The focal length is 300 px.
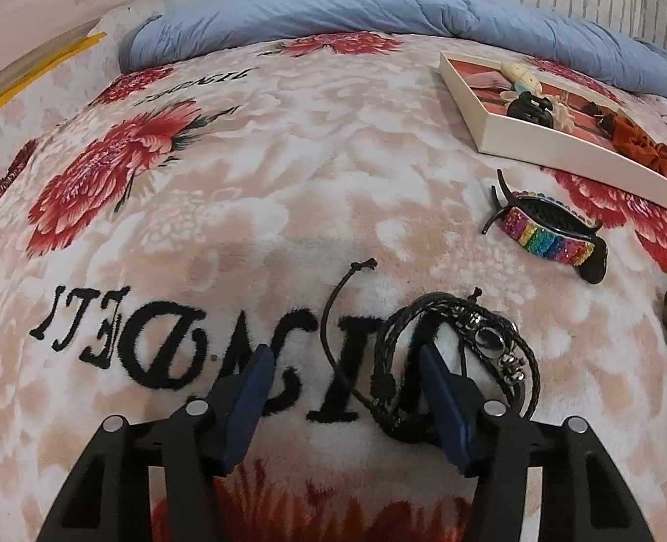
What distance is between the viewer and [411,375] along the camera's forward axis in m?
0.112

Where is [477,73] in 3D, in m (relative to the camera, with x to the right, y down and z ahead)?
(0.195, -0.275, 0.316)

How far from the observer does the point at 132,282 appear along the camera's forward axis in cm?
14.9

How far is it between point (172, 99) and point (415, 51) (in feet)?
1.388

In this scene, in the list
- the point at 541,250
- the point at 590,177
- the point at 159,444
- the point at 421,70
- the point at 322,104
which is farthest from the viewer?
the point at 421,70

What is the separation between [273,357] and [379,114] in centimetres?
22.2

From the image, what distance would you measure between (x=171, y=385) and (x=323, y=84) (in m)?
0.336

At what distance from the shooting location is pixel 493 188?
176 mm

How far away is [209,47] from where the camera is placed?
23.71 inches

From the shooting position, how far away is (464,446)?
62mm

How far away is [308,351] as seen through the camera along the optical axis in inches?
4.75

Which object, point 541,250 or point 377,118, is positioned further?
point 377,118

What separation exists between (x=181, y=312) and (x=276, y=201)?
0.281ft

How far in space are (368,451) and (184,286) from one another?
0.387 ft

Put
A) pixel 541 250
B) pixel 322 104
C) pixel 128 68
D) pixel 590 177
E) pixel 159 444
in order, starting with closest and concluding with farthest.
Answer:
1. pixel 159 444
2. pixel 541 250
3. pixel 590 177
4. pixel 322 104
5. pixel 128 68

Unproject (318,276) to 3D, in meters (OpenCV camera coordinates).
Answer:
(-0.007, 0.003, 0.142)

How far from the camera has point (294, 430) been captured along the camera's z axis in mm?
101

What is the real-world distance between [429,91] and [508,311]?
277 millimetres

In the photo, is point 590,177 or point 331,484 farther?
point 590,177

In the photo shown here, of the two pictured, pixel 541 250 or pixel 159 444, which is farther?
pixel 541 250

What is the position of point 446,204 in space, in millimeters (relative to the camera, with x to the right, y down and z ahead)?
(67, -40, 169)

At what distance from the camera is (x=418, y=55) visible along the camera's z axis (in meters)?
0.410

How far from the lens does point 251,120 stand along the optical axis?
0.845 ft
